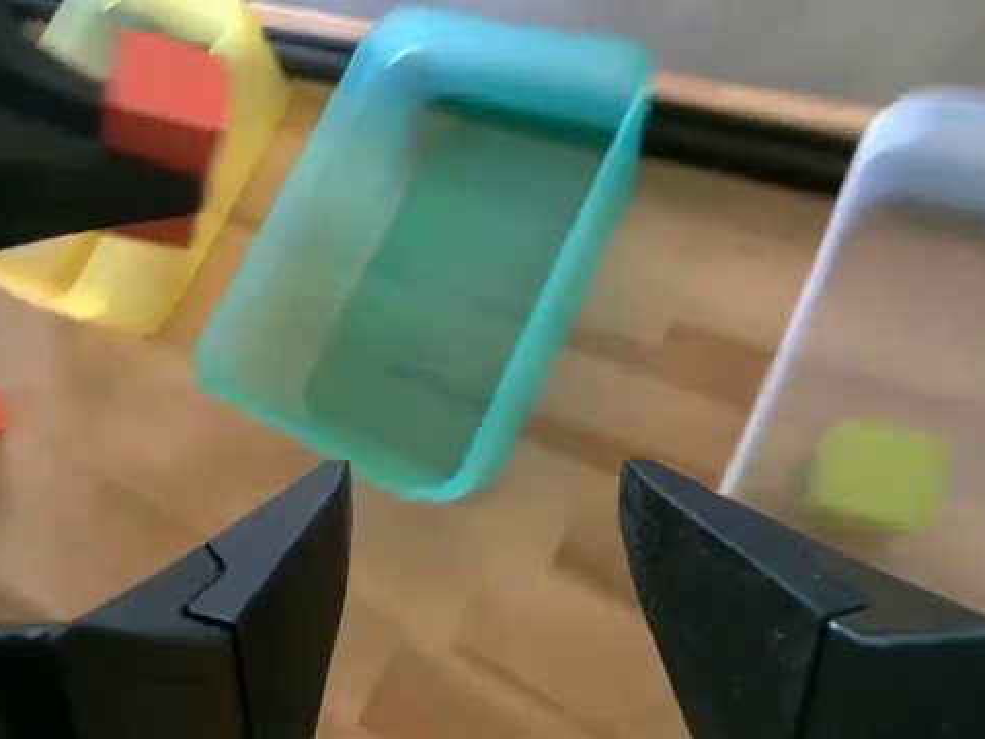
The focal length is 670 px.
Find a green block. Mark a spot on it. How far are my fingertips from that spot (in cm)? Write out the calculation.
Where the fingertips would meet: pixel (494, 486), depth ≈ 10.9 cm
Green block: pixel (879, 473), depth ≈ 21.1 cm
Forward = object depth − fingertip depth = 21.1 − 10.9 = 10.2 cm
Right of the fingertips ≈ 13.3 cm
Down from the fingertips ≈ 1.4 cm
Distance = √(forward² + right² + down²) = √(10.2² + 13.3² + 1.4²) = 16.8 cm
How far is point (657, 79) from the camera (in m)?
0.307
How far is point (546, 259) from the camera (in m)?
0.307
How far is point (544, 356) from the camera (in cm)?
27.0
